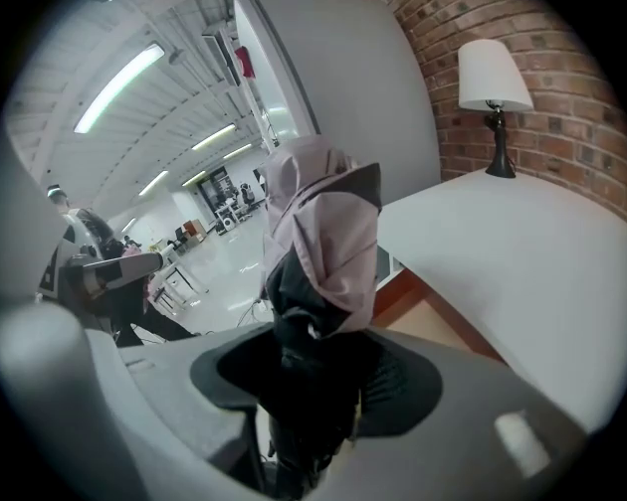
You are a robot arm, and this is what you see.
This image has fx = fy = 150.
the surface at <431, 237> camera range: 17.4cm
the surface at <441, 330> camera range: 25.2cm
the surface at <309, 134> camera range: 32.7cm
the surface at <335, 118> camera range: 32.3cm
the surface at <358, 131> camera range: 35.0cm
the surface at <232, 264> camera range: 222.6cm
